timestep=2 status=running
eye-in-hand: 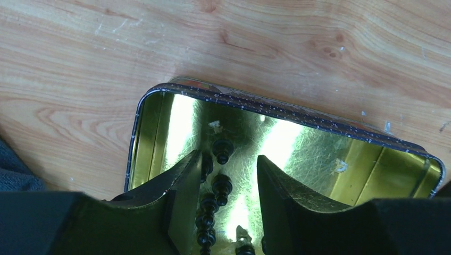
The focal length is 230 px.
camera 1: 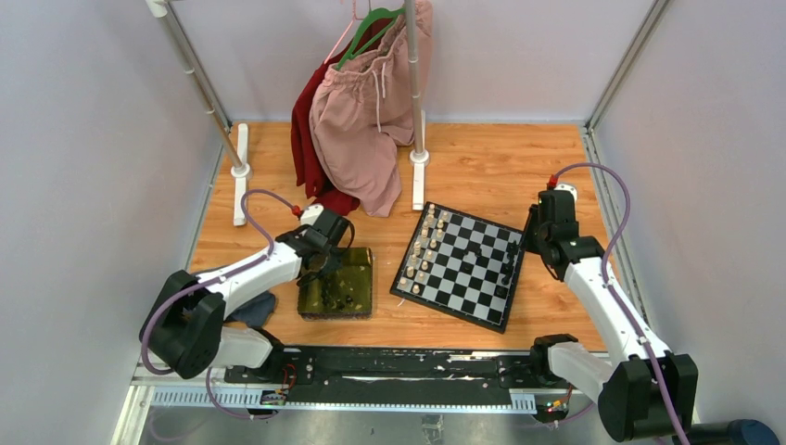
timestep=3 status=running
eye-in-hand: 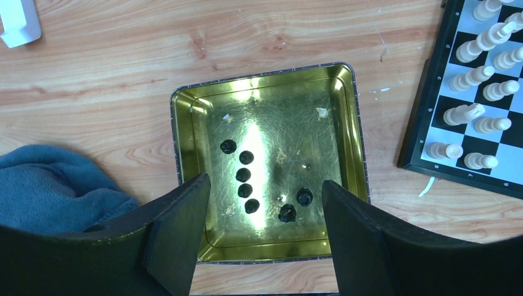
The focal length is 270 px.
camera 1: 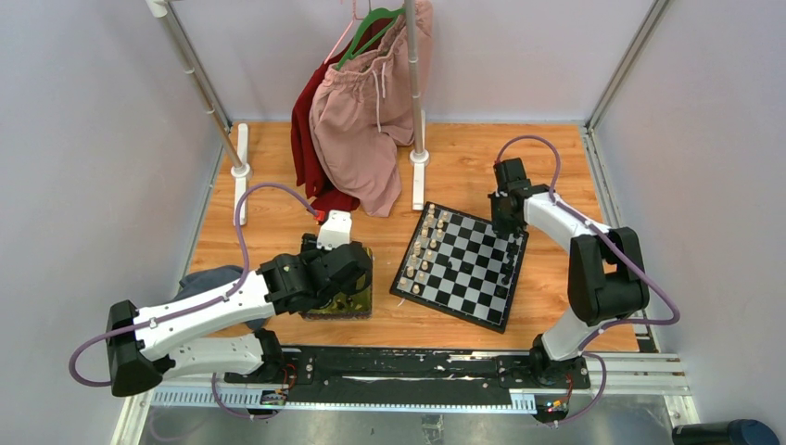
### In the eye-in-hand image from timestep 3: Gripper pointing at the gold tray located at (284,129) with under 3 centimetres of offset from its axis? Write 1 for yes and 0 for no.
0

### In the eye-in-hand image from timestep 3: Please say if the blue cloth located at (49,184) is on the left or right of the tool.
left

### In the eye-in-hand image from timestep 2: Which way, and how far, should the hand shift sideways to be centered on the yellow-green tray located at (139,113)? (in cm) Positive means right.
-4.3

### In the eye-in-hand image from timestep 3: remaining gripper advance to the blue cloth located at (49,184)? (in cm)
5.7

